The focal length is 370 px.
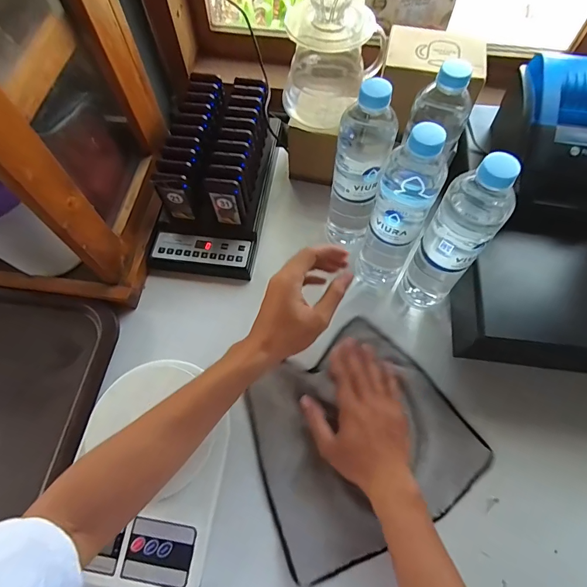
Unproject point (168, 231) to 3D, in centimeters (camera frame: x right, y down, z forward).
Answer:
(-18.1, -9.0, 54.2)

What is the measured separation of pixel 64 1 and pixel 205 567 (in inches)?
23.32

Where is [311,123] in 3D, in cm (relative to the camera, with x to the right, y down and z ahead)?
(2.5, -23.5, 52.0)

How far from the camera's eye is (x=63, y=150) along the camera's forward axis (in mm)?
413

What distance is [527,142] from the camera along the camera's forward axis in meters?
0.43

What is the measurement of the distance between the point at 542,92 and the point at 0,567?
64.3 cm

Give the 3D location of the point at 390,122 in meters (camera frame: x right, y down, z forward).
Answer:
(0.101, -0.177, 0.388)

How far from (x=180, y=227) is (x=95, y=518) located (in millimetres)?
368

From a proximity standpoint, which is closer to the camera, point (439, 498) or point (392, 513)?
point (392, 513)

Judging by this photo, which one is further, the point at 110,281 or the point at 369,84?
the point at 110,281

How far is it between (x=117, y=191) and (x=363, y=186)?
0.34 meters

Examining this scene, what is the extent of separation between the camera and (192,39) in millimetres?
634

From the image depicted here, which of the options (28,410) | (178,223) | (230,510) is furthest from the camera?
(178,223)

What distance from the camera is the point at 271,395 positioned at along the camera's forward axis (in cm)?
44.2

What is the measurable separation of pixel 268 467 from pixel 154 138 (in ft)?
1.56

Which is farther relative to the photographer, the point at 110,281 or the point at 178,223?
the point at 178,223

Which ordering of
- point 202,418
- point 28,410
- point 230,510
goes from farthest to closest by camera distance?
point 28,410 → point 230,510 → point 202,418

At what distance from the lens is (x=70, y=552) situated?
280mm

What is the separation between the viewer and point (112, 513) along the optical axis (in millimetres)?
315

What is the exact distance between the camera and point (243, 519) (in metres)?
0.40

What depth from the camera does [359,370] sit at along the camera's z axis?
1.471 ft

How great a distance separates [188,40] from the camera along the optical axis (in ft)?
2.03

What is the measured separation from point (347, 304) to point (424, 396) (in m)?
0.15
